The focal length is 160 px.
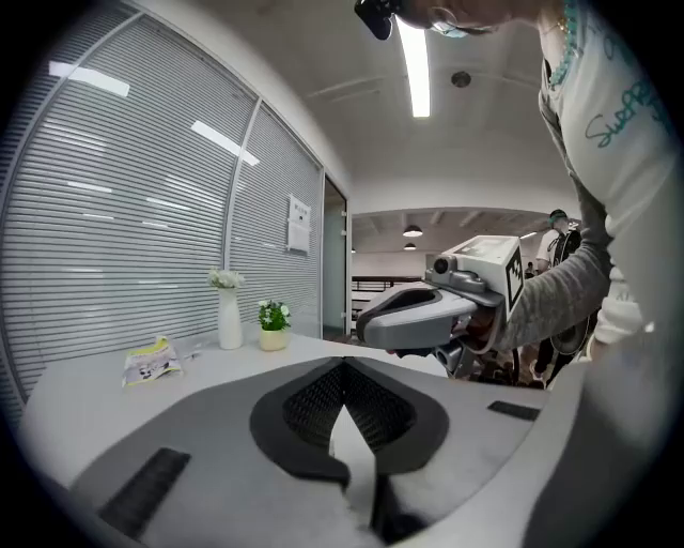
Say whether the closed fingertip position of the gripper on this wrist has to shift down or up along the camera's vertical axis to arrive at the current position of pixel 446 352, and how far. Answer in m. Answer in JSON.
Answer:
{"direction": "down", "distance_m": 0.030}

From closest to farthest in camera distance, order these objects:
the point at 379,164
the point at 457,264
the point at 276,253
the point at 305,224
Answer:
the point at 457,264, the point at 276,253, the point at 305,224, the point at 379,164

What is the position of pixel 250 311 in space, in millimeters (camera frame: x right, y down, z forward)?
(-617, 252, 978)

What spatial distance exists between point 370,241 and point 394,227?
86.8cm

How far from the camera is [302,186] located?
5.001ft

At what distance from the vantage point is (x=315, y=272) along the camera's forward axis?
179.5 cm

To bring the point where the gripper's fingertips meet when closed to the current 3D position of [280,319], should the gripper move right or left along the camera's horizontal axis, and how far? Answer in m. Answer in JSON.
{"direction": "left", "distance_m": 0.245}

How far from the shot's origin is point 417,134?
230.5 cm

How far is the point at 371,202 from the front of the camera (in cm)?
272.4

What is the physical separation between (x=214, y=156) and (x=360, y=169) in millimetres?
2766

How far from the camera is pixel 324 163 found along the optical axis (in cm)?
184.8

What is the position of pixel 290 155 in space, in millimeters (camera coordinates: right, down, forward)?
(-503, -1139, 1295)

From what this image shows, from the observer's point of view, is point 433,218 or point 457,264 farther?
point 433,218

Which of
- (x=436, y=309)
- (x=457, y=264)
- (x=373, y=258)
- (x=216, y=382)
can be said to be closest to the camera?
(x=436, y=309)

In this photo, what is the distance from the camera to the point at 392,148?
2553mm

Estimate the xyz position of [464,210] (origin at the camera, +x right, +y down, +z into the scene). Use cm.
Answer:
(204.8, -108.3, 222.4)

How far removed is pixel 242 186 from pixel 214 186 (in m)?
0.20

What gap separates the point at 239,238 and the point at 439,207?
9.075 ft

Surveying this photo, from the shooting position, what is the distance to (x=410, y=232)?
388.2cm

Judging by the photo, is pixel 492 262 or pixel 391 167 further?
pixel 391 167

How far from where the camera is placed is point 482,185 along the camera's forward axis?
77.33 inches

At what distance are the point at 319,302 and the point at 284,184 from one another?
1.28 m

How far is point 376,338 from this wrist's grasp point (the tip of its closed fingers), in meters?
0.02

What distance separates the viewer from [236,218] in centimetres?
87.2

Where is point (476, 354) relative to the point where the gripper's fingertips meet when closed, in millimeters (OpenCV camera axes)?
(128, 28, 16)

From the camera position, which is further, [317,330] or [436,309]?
[317,330]

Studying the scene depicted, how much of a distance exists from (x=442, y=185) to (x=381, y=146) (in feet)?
4.76
